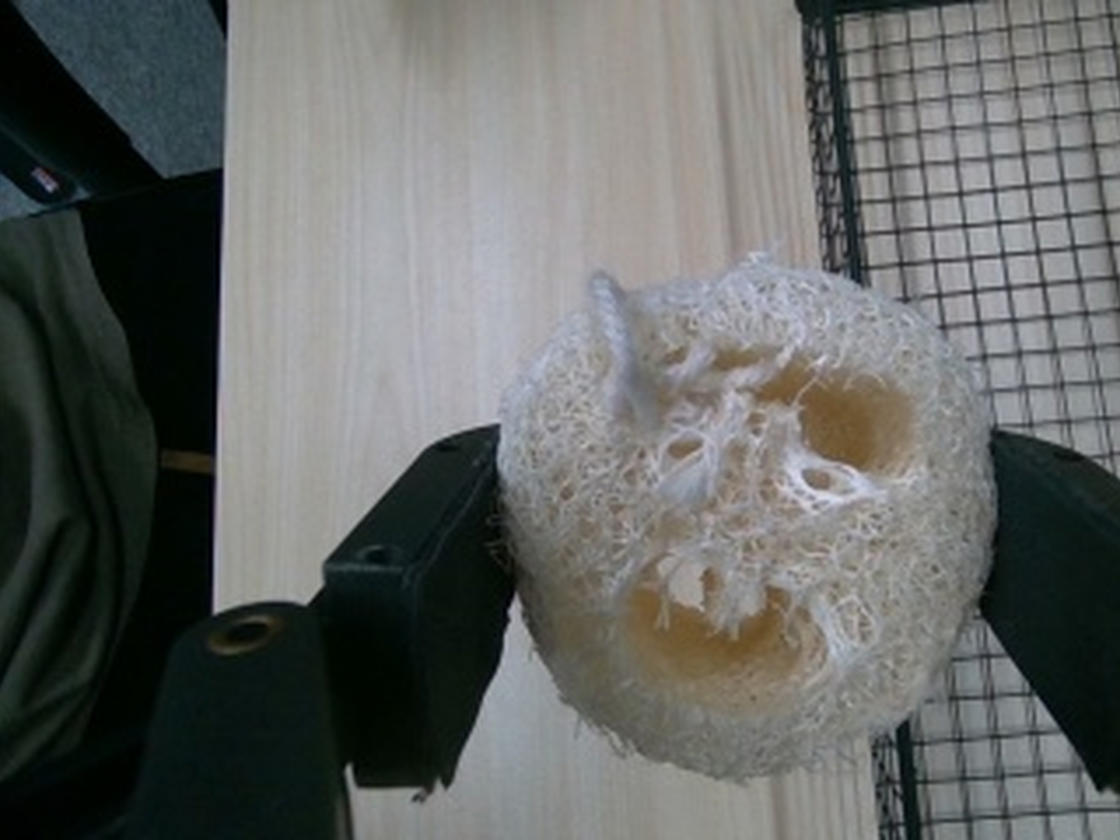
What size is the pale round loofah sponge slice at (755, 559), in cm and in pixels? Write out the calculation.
True span: about 4.9 cm
Edge pixels: (724, 278), (779, 772)
Span in the image = sqrt((779 - 724)^2 + (772 - 278)^2) = 497 px
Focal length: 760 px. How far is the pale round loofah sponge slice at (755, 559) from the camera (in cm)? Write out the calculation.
Depth = focal length * true span / span in the image = 760 * 4.9 / 497 = 7.5 cm
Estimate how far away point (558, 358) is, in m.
0.07
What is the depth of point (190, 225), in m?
0.43
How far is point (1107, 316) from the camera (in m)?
0.28
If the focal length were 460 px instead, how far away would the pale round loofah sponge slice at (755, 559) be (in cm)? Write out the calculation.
Depth = focal length * true span / span in the image = 460 * 4.9 / 497 = 4.5 cm
